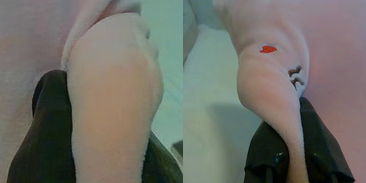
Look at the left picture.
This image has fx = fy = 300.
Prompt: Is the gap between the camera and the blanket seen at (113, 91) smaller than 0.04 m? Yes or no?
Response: no

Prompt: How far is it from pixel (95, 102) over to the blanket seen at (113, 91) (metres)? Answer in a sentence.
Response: Going straight from pixel (95, 102) to the blanket seen at (113, 91) covers 0.005 m.

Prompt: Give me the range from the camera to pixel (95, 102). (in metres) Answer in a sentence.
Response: Pixel (95, 102) has a depth from the camera of 0.066 m.

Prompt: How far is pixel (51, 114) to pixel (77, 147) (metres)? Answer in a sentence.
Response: Pixel (51, 114) and pixel (77, 147) sit about 0.010 m from each other.

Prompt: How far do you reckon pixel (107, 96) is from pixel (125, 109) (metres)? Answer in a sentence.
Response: The distance separating pixel (107, 96) and pixel (125, 109) is roughly 0.005 m.

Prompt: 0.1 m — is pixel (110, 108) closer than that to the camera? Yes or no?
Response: yes

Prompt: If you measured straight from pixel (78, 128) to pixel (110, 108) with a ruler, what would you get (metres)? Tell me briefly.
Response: Straight-line distance, pixel (78, 128) to pixel (110, 108): 0.008 m.

